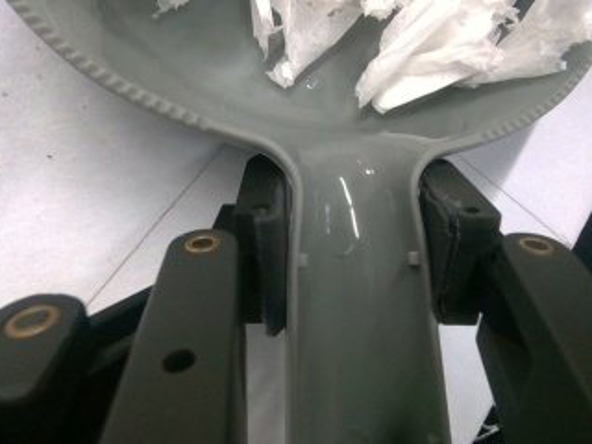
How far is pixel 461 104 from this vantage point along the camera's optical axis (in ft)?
0.354

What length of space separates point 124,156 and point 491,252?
94 millimetres

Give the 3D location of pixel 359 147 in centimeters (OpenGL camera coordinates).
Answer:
(1.7, 1.9, -10.3)

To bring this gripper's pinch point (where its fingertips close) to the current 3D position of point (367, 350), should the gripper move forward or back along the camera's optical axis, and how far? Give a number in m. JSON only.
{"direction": "back", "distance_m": 0.028}

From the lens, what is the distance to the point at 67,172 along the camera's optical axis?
0.108m

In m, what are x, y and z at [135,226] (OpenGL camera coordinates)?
(-0.042, -0.001, -0.108)

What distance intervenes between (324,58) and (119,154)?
0.205 feet

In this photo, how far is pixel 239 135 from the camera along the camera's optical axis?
91mm

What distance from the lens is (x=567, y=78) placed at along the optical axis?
10.0 centimetres

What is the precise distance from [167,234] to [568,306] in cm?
9.1

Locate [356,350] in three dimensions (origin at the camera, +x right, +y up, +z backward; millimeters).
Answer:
(12, -26, -79)

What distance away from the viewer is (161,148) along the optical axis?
11.2 centimetres

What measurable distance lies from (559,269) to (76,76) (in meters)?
0.124

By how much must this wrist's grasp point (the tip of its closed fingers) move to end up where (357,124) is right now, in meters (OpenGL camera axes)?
(0.006, 0.022, -0.004)

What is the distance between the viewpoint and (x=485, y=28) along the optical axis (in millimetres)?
104

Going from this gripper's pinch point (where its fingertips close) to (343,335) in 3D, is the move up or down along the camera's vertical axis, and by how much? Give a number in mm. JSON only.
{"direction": "down", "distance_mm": 28}

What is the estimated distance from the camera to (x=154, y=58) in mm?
108

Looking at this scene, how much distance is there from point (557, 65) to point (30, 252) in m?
0.144

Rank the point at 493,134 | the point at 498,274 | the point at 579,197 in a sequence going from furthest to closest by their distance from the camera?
the point at 579,197 → the point at 493,134 → the point at 498,274

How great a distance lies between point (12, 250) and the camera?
0.103 meters

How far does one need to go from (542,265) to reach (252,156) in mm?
73

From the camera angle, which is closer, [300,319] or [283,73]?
[300,319]

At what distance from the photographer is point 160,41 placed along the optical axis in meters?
0.109

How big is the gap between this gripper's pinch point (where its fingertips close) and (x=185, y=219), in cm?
4.1

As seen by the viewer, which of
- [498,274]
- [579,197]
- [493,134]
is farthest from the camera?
[579,197]

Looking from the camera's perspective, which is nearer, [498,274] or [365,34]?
[498,274]
